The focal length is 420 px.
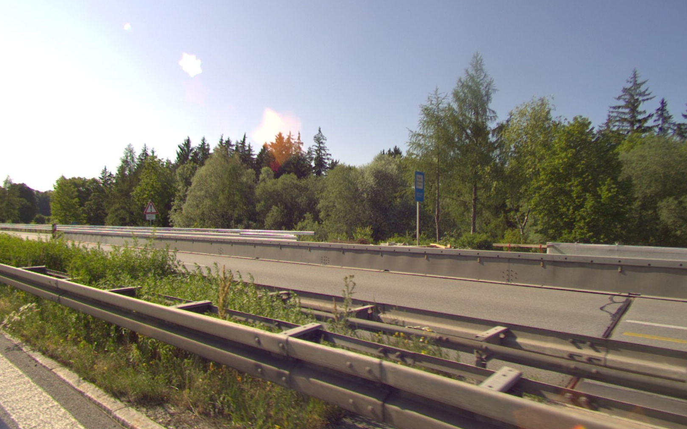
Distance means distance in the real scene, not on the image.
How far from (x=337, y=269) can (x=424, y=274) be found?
276cm

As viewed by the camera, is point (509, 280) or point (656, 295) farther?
point (509, 280)

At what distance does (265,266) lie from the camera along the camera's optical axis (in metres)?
14.2

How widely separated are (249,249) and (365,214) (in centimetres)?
2521

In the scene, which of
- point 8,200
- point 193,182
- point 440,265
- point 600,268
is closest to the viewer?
point 600,268

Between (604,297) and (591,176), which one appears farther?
(591,176)

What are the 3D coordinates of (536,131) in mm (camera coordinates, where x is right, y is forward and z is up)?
(8769, 19683, 3675)

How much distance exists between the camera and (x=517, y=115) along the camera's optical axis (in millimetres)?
20333

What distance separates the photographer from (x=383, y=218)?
41.0m

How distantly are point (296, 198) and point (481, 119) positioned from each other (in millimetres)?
30766

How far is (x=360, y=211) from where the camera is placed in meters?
40.7

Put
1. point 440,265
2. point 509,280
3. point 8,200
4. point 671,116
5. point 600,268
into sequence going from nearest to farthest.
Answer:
point 600,268, point 509,280, point 440,265, point 671,116, point 8,200

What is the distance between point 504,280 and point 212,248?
12.4m

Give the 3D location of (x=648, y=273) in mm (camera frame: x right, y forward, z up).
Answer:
(6140, 8868, -1154)

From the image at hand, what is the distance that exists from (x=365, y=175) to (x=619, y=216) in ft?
87.6

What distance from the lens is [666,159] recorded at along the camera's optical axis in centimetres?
2752

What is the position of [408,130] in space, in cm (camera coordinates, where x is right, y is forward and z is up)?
(337, 2231, 428)

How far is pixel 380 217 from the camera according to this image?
41.1 meters

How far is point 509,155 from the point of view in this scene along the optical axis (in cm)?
2061

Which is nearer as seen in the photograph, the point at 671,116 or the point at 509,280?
the point at 509,280

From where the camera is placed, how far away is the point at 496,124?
23.6 m

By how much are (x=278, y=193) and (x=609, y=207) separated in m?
39.6

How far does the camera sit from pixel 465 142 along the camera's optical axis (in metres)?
22.5
